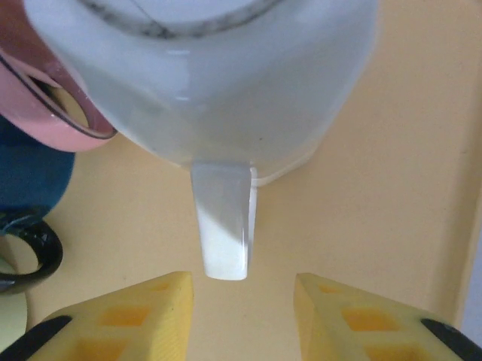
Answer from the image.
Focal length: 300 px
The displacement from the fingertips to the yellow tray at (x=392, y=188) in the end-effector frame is 7.2 cm to the right, 0.5 cm up and 5.7 cm forward.
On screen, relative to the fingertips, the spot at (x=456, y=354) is lower.
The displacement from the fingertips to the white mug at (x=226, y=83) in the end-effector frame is 0.4 cm to the left, 6.3 cm up and 0.5 cm back.
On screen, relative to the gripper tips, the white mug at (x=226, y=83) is higher.
